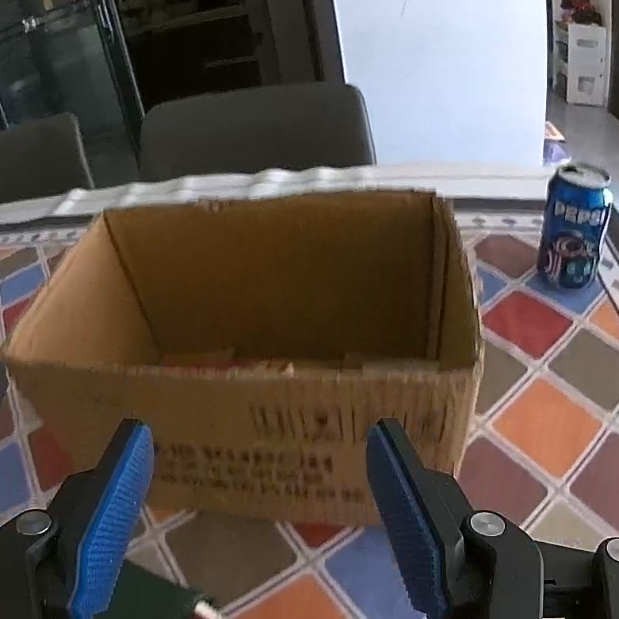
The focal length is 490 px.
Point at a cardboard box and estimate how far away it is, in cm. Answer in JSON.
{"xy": [262, 328], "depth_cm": 37.2}
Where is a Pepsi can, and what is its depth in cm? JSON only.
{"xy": [579, 200], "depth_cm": 33.8}
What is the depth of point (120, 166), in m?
1.80
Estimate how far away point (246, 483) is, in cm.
25.2
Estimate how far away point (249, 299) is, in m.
0.36
